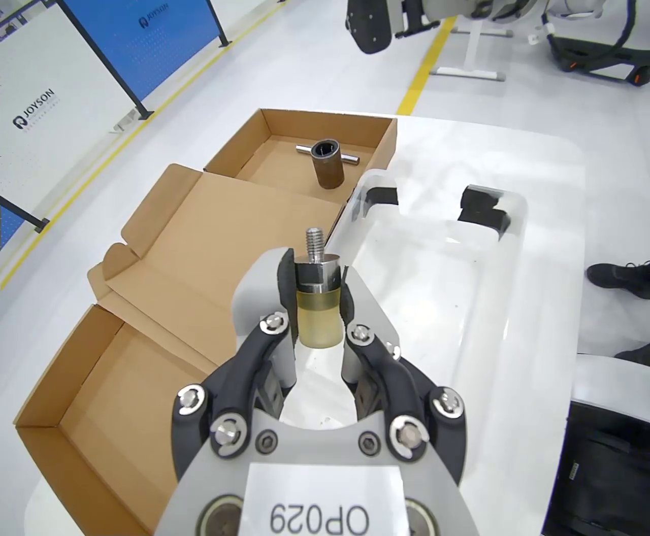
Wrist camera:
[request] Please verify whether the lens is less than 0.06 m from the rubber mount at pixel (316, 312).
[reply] Nope
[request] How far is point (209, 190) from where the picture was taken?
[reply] 0.447 m
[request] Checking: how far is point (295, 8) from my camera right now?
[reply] 3.039 m
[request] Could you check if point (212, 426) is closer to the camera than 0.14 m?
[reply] Yep
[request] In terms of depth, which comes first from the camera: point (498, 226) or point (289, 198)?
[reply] Point (498, 226)
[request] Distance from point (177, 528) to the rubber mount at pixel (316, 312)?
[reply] 0.093 m
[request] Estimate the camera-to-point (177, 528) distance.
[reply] 0.045 m
